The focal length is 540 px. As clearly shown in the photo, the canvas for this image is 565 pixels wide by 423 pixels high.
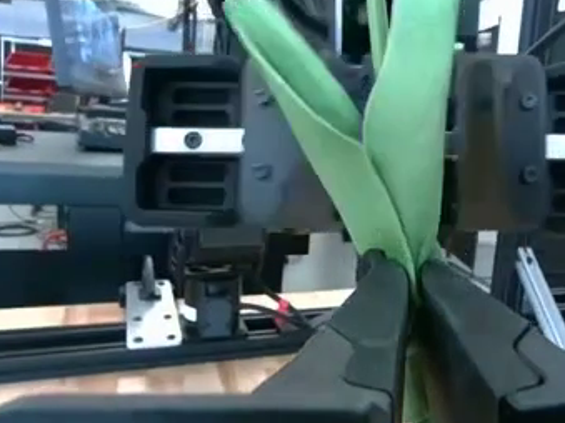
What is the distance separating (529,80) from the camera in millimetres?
162

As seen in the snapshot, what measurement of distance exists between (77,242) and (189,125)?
0.729 metres

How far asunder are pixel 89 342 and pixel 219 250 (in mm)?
158

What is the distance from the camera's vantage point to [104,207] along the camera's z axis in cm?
84.8

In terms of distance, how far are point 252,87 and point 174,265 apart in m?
0.404

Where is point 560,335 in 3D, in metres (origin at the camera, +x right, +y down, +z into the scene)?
(0.315, 0.142, 0.578)

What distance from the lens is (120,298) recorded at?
26.82 inches

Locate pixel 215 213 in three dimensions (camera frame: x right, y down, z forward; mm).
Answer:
(-22, 1, 189)

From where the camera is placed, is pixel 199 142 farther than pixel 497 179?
Yes

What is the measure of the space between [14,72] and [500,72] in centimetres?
654.5

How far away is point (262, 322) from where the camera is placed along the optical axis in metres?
0.613

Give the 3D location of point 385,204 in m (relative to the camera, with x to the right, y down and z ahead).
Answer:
(0.020, -0.001, 0.103)

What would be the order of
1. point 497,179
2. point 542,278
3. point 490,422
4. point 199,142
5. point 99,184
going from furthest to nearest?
1. point 99,184
2. point 542,278
3. point 199,142
4. point 497,179
5. point 490,422

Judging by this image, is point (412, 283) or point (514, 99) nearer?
point (412, 283)

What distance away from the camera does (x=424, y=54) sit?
10.7cm

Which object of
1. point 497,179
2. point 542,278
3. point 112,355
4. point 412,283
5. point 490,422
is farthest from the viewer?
point 542,278

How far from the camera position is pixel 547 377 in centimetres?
5.8

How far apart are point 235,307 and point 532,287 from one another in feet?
1.141

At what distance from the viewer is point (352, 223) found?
11.0 cm

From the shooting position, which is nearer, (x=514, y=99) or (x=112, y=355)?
(x=514, y=99)

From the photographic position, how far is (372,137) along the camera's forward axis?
10.7cm

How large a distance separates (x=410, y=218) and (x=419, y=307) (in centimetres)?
1.9

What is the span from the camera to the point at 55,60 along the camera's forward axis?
821 mm
